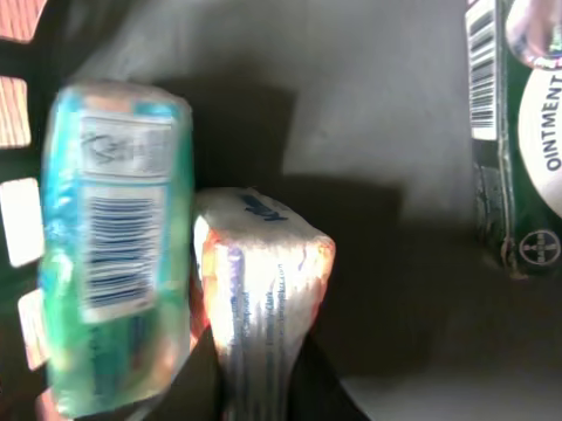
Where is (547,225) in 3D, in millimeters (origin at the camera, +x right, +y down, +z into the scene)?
(56, 3, 85)

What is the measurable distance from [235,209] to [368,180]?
0.135 ft

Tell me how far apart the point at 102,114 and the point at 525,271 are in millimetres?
97

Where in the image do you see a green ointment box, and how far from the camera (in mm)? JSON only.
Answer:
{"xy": [549, 129], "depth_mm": 81}

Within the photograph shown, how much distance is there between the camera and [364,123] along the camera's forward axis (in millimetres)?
109

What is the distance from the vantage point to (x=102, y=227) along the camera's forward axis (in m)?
0.081

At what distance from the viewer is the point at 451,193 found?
10.9cm

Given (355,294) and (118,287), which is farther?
(355,294)

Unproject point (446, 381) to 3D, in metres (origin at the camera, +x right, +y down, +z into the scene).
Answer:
(0.051, 0.053, 0.121)

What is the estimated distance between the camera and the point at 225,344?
7.1 cm

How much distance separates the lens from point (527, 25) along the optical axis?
78mm

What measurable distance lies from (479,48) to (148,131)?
7.8 centimetres

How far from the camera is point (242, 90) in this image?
11.2 centimetres

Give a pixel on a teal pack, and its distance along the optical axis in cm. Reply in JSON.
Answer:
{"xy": [111, 244], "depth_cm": 8.3}

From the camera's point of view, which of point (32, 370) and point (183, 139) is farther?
point (32, 370)

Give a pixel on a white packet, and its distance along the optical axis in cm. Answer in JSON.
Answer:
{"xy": [264, 291], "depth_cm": 7.2}

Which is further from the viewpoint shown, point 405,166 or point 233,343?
point 405,166

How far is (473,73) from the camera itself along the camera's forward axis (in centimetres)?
9.7

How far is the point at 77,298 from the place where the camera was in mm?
82
